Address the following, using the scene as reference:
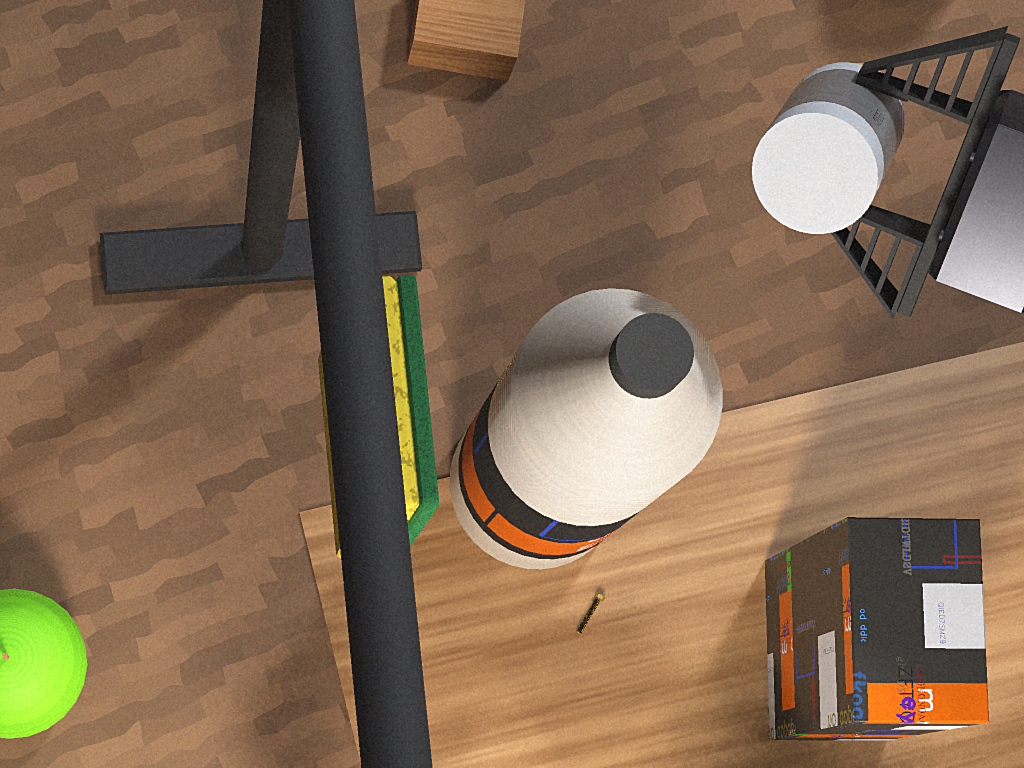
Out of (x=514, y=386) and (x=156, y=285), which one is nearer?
(x=514, y=386)

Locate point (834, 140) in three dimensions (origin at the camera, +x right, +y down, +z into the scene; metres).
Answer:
(0.119, -0.090, 0.857)

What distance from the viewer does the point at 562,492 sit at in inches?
37.78

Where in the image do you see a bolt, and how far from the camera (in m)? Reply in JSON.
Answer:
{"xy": [590, 612], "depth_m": 1.165}

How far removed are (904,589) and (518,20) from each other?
1.187 ft

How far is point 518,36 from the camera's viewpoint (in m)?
1.188

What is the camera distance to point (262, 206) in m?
1.060

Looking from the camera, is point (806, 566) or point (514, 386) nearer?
point (514, 386)

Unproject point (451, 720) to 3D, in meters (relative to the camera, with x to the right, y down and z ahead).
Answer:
(-0.030, 0.166, 1.148)

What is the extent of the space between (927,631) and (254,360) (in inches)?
14.41

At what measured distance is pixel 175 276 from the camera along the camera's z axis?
116.2 cm

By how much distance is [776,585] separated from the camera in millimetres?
1160

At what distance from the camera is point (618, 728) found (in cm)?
115.9

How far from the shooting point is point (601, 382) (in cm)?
90.0

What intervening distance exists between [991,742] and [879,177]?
0.426 m

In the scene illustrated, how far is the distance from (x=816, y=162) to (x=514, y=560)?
0.353m

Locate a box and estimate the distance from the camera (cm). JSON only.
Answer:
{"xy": [877, 631], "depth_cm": 102.7}

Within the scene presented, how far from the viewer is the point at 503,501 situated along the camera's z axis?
3.436 feet

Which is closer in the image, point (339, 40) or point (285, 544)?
point (339, 40)
